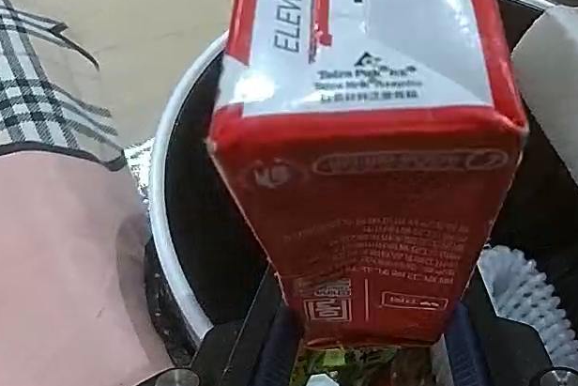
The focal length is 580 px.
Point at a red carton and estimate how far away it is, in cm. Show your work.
Position in the image: (365, 138)
Opposite edges: (213, 116), (524, 112)
Apparent size = √((524 - 213)² + (116 - 112)²) = 311 px
True size ≈ 3.2 cm
Depth = focal length × true size / apparent size = 580 × 3.2 / 311 = 6.0 cm
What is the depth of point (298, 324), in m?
0.101
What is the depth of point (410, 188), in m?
0.064
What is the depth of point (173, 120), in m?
0.182
